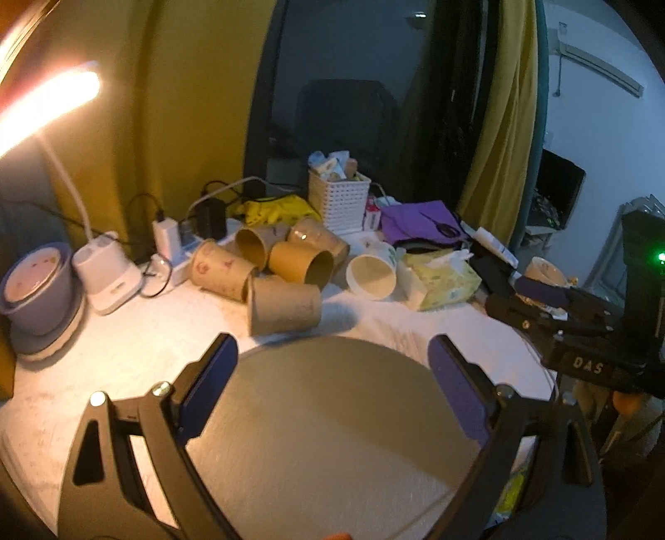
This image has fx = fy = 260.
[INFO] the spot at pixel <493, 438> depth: 2 inches.
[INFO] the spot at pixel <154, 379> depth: 8 inches.
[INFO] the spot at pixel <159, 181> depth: 12 inches.
